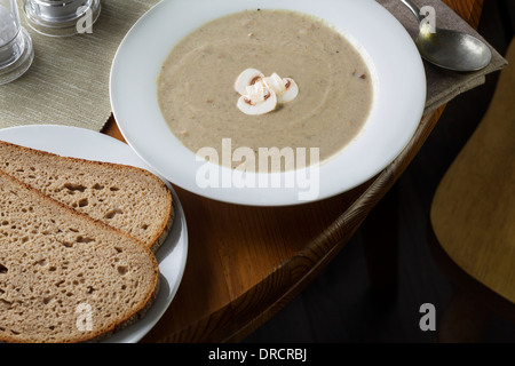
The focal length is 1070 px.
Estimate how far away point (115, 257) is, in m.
0.752
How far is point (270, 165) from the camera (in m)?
0.769
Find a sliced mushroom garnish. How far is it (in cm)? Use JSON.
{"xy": [263, 92], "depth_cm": 79.7}
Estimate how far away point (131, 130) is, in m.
0.772
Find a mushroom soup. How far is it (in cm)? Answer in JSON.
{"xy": [266, 85], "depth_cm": 80.0}
